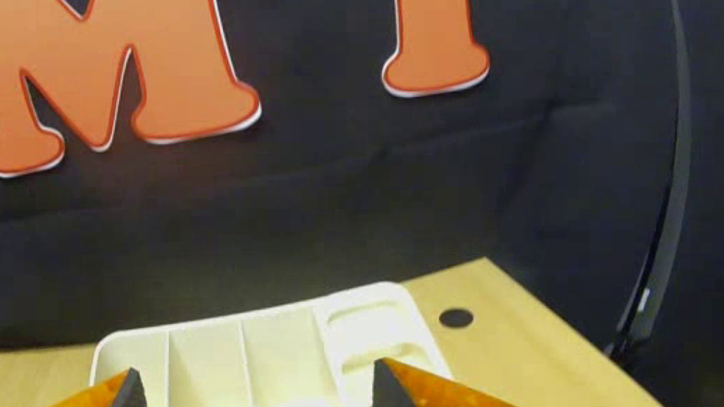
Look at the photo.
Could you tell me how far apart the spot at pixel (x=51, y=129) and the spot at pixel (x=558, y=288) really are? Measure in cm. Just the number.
91.7
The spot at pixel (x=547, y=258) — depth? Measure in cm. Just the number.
79.2
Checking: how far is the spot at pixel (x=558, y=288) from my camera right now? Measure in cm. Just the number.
84.1
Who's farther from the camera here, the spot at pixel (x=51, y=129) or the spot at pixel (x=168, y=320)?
spot at pixel (x=168, y=320)
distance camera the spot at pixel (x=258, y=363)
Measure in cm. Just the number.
44.9
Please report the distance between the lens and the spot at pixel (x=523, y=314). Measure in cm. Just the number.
64.1
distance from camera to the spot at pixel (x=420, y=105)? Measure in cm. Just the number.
53.2
